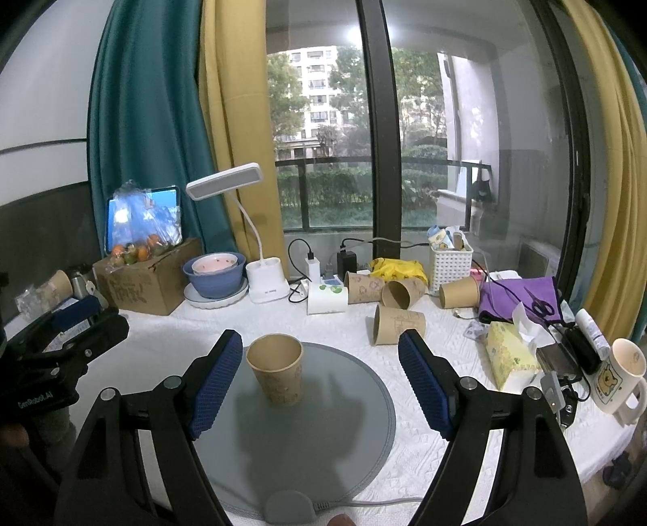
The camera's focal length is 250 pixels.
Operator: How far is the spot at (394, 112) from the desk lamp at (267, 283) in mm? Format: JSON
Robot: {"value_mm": 543}
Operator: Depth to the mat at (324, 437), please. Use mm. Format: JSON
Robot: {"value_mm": 248}
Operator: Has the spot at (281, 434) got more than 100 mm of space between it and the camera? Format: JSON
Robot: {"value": true}
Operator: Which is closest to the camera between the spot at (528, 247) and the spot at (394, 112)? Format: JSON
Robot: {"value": "spot at (394, 112)"}
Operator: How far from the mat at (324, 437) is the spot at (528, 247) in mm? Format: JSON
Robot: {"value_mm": 948}
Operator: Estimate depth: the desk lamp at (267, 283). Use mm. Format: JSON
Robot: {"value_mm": 607}
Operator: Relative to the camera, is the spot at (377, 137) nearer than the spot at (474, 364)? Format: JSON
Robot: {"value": false}
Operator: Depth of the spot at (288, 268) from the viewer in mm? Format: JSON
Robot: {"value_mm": 655}
